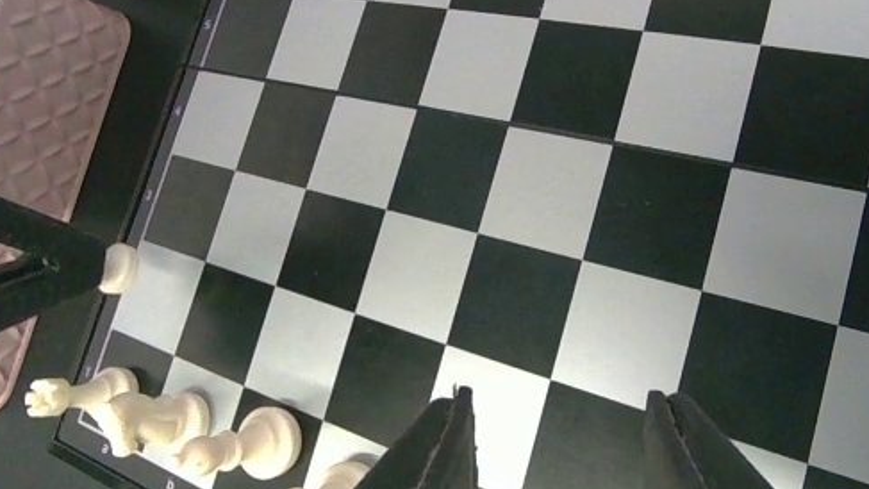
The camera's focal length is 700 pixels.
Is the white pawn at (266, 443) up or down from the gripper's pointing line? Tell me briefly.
Move down.
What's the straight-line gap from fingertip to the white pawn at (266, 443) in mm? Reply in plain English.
Straight-line range from the fingertips to the white pawn at (266, 443): 131 mm.
